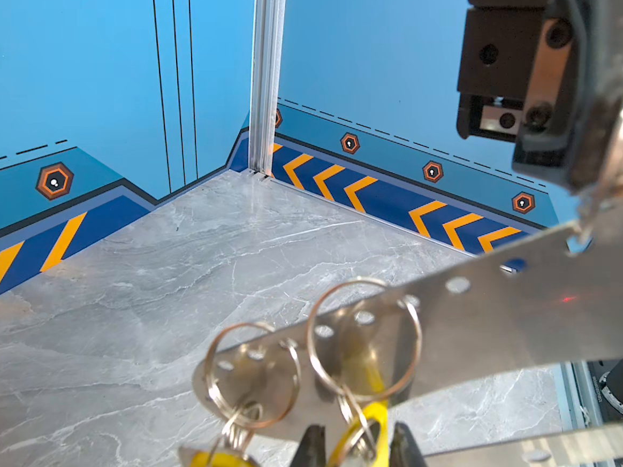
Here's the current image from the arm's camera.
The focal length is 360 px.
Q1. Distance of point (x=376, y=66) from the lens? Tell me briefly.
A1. Somewhere near 0.729 meters.

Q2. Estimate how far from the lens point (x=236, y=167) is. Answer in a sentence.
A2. Point (x=236, y=167) sits about 0.888 meters away.

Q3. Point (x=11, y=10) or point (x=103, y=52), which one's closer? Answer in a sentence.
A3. It's point (x=11, y=10).

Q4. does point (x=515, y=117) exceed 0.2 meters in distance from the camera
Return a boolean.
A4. false

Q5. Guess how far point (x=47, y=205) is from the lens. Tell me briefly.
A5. Depth: 0.513 meters.

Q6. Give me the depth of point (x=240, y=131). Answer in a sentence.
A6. I'd say 0.855 meters.

